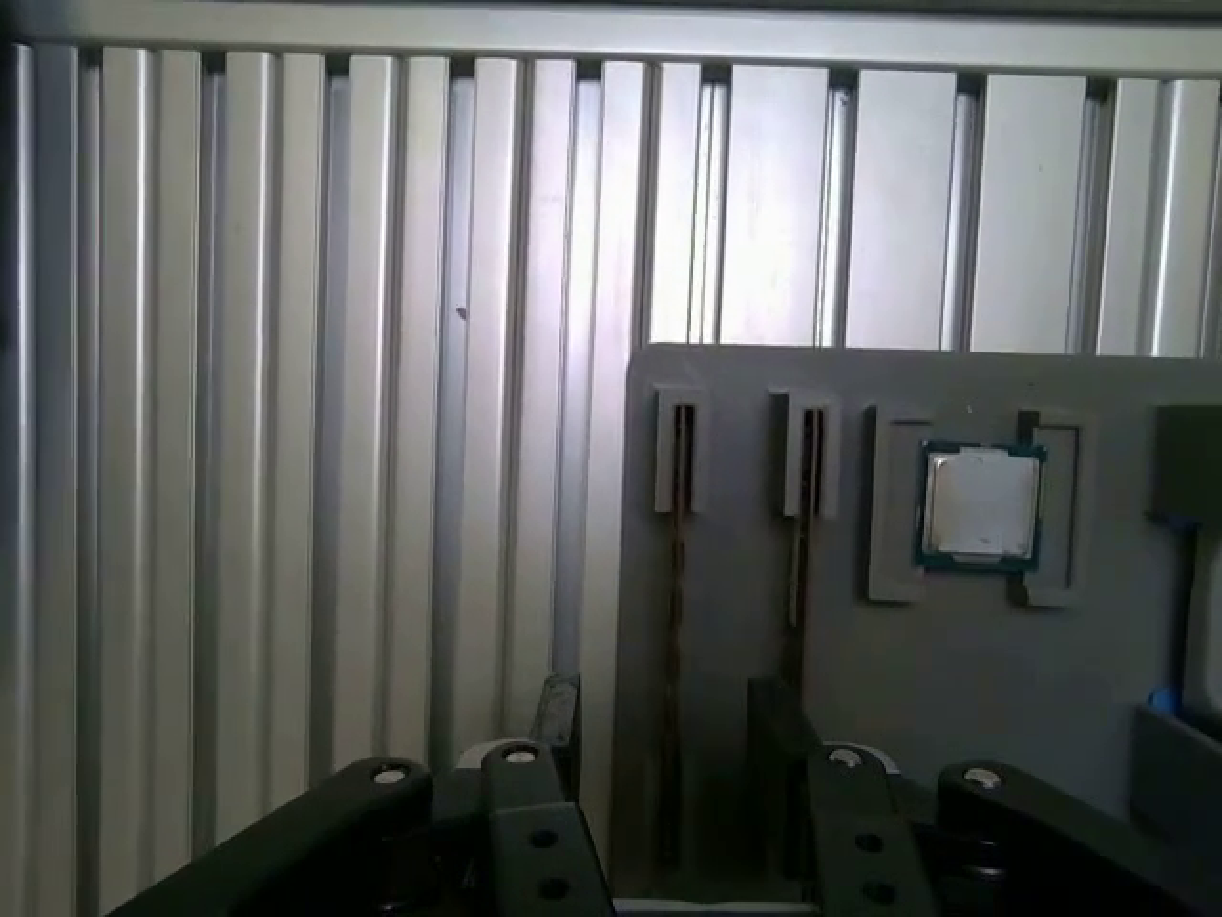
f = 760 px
- the square processor real width: 3.4 cm
- the square processor depth (from camera): 21.5 cm
